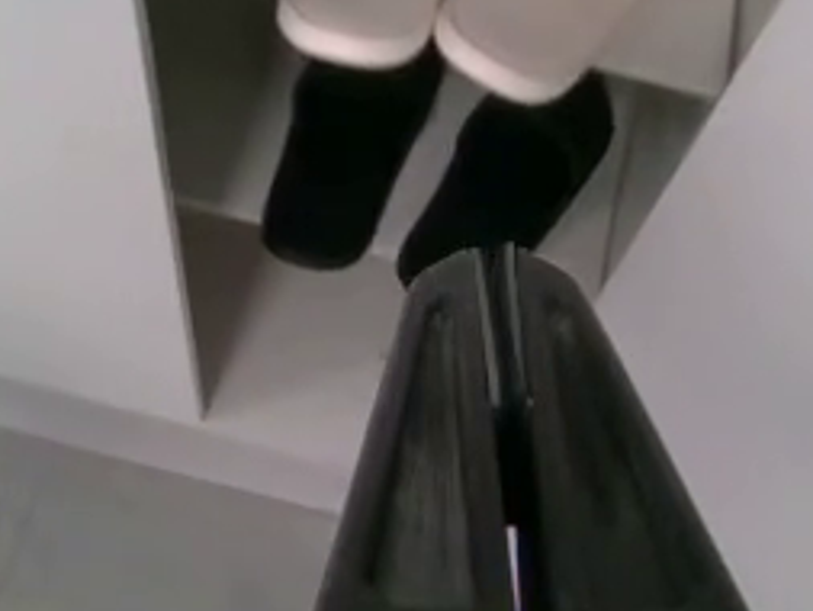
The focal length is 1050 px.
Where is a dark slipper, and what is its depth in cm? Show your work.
Location: (364, 107)
Endpoints: (289, 132), (399, 168)
Size in pixels = sqrt((399 - 289)^2 + (168 - 132)^2) = 116 px
Real size ≈ 8.3 cm
Depth = focal length * real size / size in pixels = 1050 * 8.3 / 116 = 75.1 cm
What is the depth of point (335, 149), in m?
0.75
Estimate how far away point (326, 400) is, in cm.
94.3
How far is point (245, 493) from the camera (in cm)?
108.4
